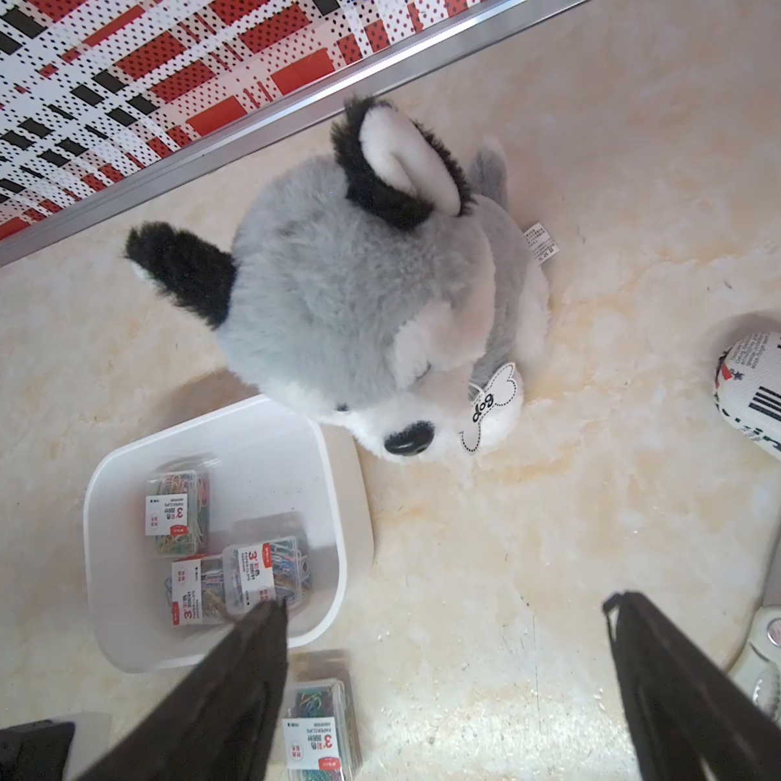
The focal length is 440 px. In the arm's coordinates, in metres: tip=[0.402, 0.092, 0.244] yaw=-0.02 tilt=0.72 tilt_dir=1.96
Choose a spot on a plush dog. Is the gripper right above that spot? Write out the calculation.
Plush dog: at (369, 302)
Where the gripper would land: (555, 524)
Error right in the image ≈ -0.034 m
Error up in the image ≈ 0.082 m
Image right, in the arm's axes = (cos(yaw), sin(yaw)) = (cos(-0.02), sin(-0.02)) = (1.000, -0.020)
Image up, in the arm's axes = (-sin(yaw), cos(yaw)) = (0.020, 1.000)
Move = error right * image right + error up * image up = -0.034 * (1.000, -0.020) + 0.082 * (0.020, 1.000) = (-0.032, 0.083) m
Target = tip + move = (0.402, 0.092) + (-0.032, 0.083) = (0.370, 0.175) m
Distance to move = sqrt((-0.032)^2 + 0.083^2) = 0.089 m
Lined up (within 0.02 m)? 0.089 >= 0.02, so no
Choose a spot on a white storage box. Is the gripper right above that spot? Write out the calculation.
White storage box: at (287, 473)
Where the gripper would land: (555, 524)
Error right in the image ≈ -0.229 m
Error up in the image ≈ 0.031 m
Image right, in the arm's axes = (cos(yaw), sin(yaw)) = (cos(-0.02), sin(-0.02)) = (1.000, -0.020)
Image up, in the arm's axes = (-sin(yaw), cos(yaw)) = (0.020, 1.000)
Move = error right * image right + error up * image up = -0.229 * (1.000, -0.020) + 0.031 * (0.020, 1.000) = (-0.228, 0.036) m
Target = tip + move = (0.402, 0.092) + (-0.228, 0.036) = (0.174, 0.128) m
Distance to move = sqrt((-0.228)^2 + 0.036^2) = 0.231 m
Lined up (within 0.02 m)? 0.231 >= 0.02, so no
